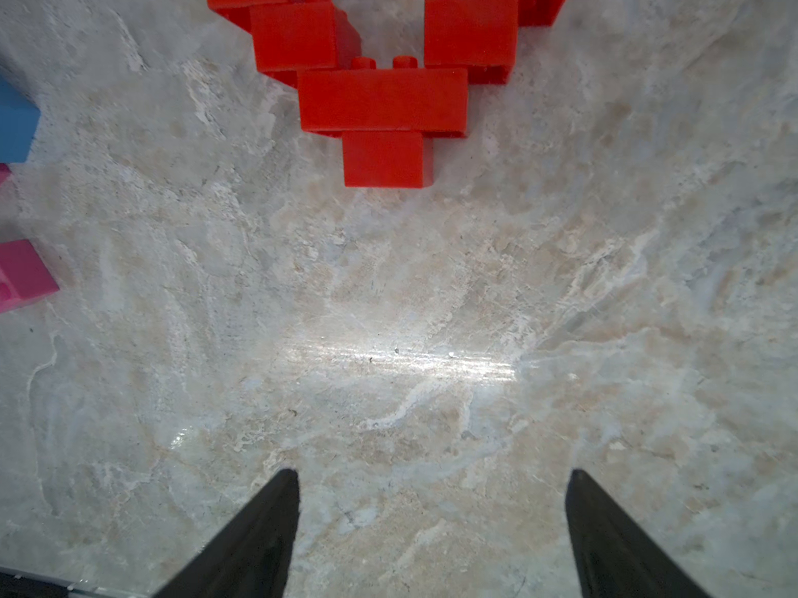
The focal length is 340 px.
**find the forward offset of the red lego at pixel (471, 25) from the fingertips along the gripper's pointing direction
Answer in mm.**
84

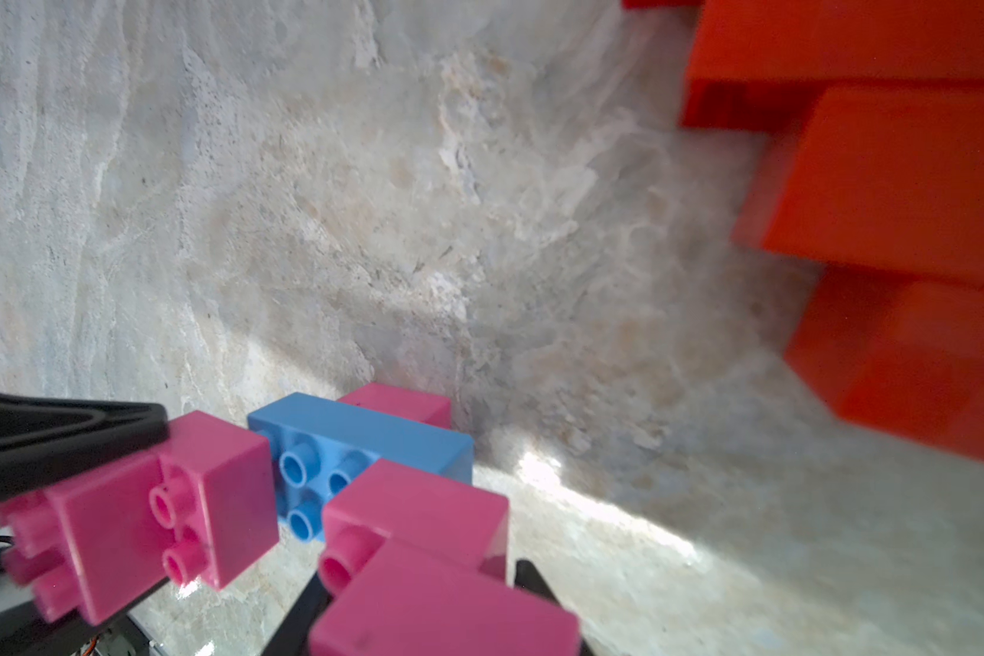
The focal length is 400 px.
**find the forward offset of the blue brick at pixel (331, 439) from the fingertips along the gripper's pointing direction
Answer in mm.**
14

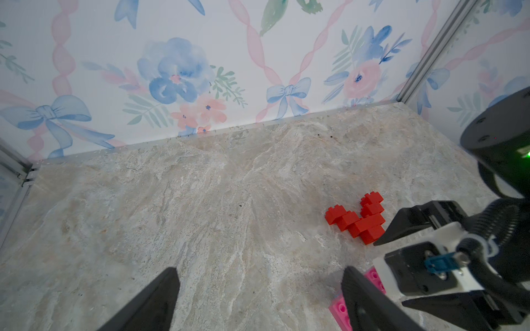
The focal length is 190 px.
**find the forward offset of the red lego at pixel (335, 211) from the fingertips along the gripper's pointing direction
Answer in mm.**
235

